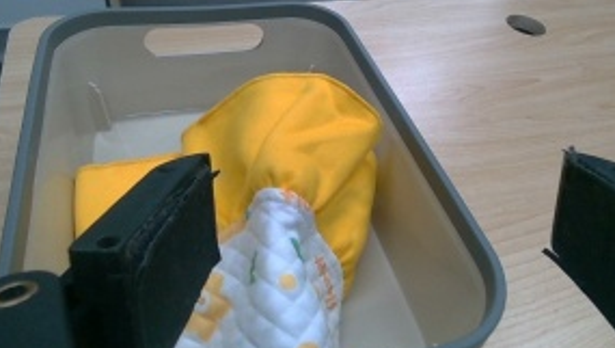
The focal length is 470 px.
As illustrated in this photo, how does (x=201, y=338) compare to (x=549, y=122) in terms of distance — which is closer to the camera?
(x=201, y=338)

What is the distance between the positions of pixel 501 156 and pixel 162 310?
35.6 cm

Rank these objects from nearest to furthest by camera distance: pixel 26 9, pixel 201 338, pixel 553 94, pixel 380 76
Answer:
pixel 201 338, pixel 380 76, pixel 553 94, pixel 26 9

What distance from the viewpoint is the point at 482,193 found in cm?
34.8

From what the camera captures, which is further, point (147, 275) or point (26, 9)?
point (26, 9)

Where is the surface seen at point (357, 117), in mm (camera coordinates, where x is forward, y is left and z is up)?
(250, -27, 30)

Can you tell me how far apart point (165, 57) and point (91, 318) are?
29.7 centimetres

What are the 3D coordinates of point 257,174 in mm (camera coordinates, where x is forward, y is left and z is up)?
(221, 23, 0)

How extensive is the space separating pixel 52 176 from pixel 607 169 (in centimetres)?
24.4

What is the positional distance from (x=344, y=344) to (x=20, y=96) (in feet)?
1.028

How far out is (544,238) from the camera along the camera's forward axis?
32.3cm

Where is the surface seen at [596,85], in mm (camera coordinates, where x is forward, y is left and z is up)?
(465, -302, 92)

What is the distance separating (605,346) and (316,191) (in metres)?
0.204

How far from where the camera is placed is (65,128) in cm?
28.3

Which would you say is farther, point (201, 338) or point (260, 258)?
point (201, 338)

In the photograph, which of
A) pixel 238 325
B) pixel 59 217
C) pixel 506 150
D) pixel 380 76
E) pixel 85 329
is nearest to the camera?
pixel 85 329

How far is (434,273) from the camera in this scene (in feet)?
0.793

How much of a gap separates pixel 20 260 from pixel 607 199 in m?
0.199

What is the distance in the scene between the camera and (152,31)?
1.162ft

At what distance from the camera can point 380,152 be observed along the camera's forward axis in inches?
11.23

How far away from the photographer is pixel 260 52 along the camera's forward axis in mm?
356

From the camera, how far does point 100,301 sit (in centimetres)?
6.7

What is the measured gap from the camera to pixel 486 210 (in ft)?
1.105
